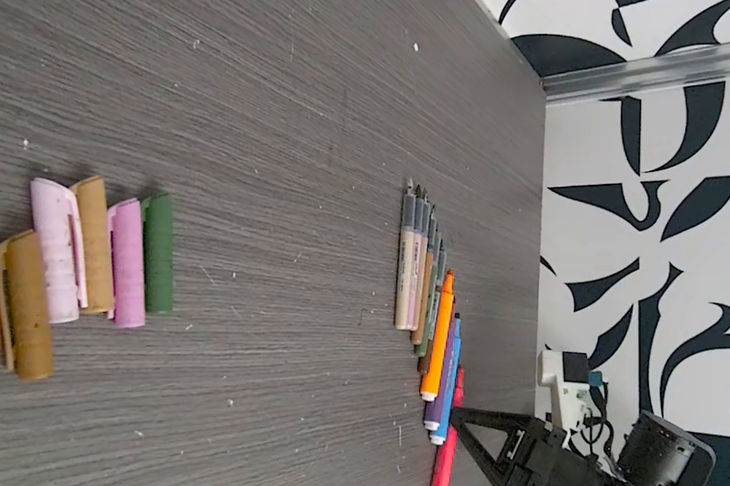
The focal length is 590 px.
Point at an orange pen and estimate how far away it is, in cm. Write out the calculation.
Position in the image: (447, 290)
Edge pixels: (427, 400), (453, 278)
Size in the image = sqrt((453 - 427)**2 + (400 - 278)**2) = 125 px
Physical size ~ 11.5 cm
Distance from the camera = focal length * physical size / size in the image = 590 * 11.5 / 125 = 54.3 cm
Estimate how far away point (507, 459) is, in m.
0.541
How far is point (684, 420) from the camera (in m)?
0.800
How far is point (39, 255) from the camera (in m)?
0.247
